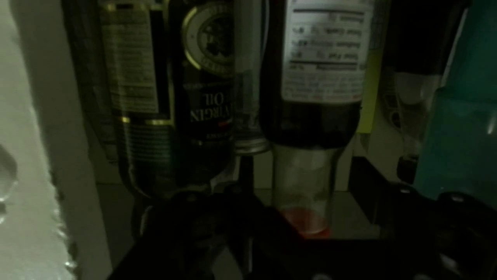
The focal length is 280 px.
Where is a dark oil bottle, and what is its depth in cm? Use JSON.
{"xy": [209, 101], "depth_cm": 14.0}
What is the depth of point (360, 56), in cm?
11.5
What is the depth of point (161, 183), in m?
0.148
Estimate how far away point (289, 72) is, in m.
0.115
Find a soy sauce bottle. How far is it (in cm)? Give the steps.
Position in the image: (318, 120)
Edges: (259, 107), (358, 120)
Size in pixels = sqrt((358 - 259)**2 + (120 - 107)**2) = 100 px
True size ~ 4.5 cm
Distance from the camera = focal length * true size / size in pixels = 280 * 4.5 / 100 = 12.6 cm
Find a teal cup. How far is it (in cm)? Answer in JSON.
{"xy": [457, 147], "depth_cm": 14.9}
